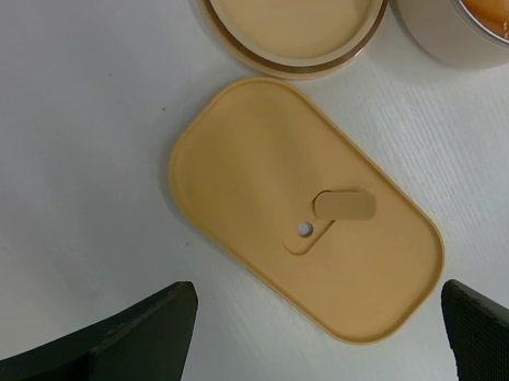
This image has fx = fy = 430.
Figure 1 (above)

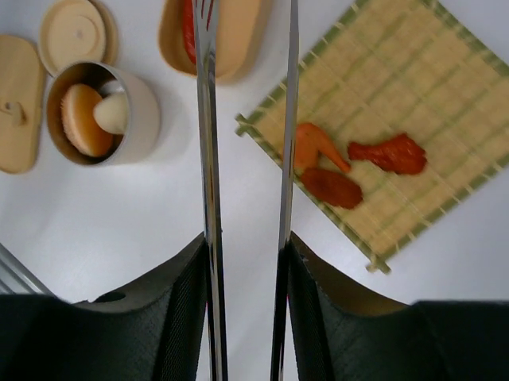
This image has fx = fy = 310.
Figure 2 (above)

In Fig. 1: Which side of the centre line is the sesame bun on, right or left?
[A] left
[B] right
B
